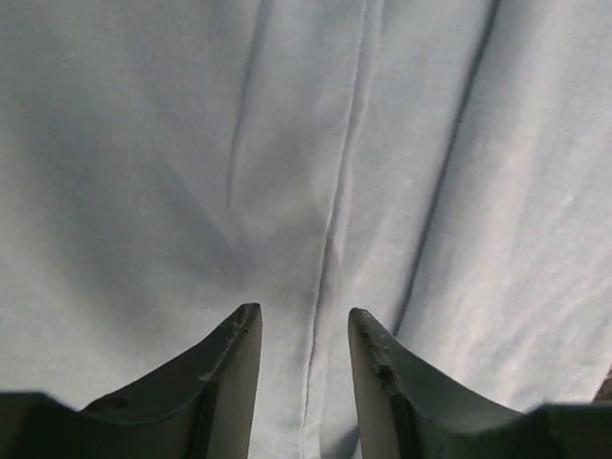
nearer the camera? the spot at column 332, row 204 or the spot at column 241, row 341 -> Closer: the spot at column 241, row 341
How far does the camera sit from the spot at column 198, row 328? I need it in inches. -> Roughly 6.4 in from the viewpoint.
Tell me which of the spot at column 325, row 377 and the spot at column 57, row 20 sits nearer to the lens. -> The closer one is the spot at column 57, row 20.
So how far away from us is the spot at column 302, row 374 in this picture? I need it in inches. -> Around 7.1 in.
